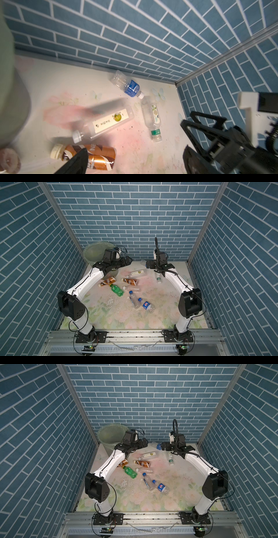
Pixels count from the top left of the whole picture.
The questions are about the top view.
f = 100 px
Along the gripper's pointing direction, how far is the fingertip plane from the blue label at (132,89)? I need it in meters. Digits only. 0.327
